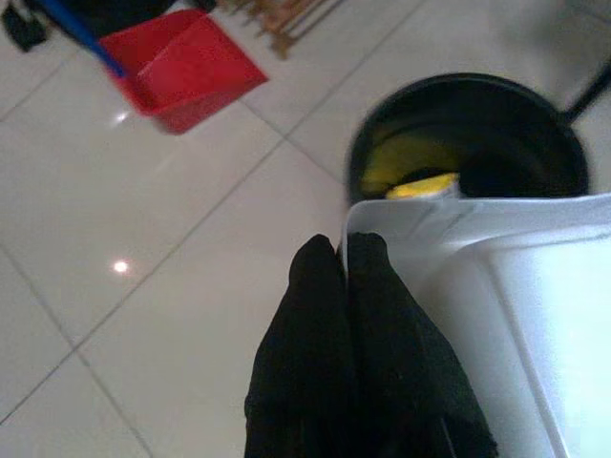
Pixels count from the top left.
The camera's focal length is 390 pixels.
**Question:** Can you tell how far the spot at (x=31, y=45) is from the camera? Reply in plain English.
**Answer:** Measured from the camera, the spot at (x=31, y=45) is 90.6 cm away.

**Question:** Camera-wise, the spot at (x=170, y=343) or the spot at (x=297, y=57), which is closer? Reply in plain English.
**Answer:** Between the spot at (x=170, y=343) and the spot at (x=297, y=57), the one closer to the camera is the spot at (x=170, y=343).

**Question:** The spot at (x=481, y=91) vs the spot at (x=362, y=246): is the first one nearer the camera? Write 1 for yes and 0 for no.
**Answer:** 0

